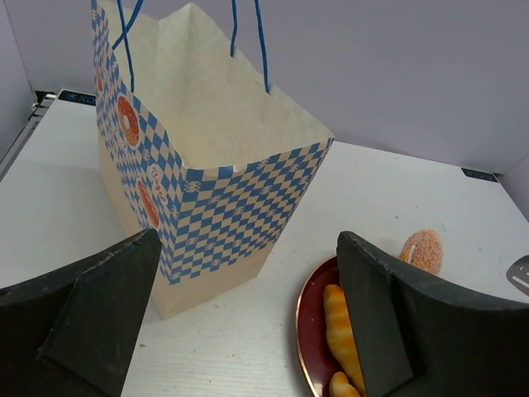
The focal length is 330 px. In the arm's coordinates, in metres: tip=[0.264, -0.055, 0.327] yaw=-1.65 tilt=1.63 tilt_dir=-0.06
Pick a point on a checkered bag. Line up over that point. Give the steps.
Checkered bag: pixel (212, 156)
Going straight down, the gripper lands at: (179, 393)
Error right in the picture ≈ -0.012 m, ignoring height (the point only appears right of the landing spot because of the viewpoint)
Error up in the picture ≈ 0.294 m
Picture right, in the arm's axes = (cos(yaw), sin(yaw)) = (cos(-1.65), sin(-1.65)) = (-0.079, -0.997)
Picture up, in the arm's axes = (-sin(yaw), cos(yaw)) = (0.997, -0.079)
Move = error right · picture right + error up · picture up = -0.012 · (-0.079, -0.997) + 0.294 · (0.997, -0.079) = (0.294, -0.011) m
Goal = tip + move = (0.264, -0.055) + (0.294, -0.011) = (0.558, -0.066) m
Length of the move = √(0.294² + (-0.011)²) = 0.294 m
Lined up before moving (within 0.02 m)? 0.294 ≥ 0.02, so no
